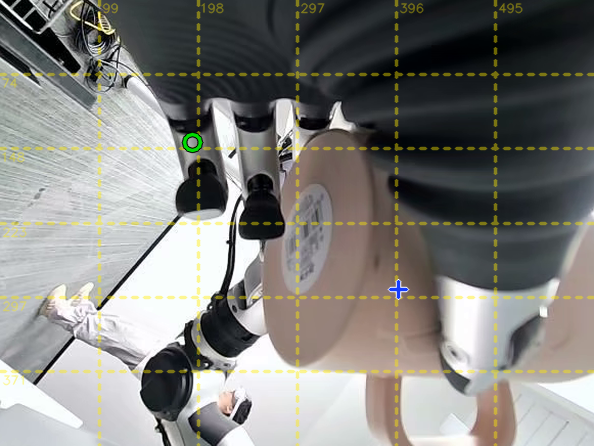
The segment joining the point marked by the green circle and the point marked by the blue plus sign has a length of 8.6 centimetres.
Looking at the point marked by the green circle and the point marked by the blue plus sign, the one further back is the point marked by the green circle.
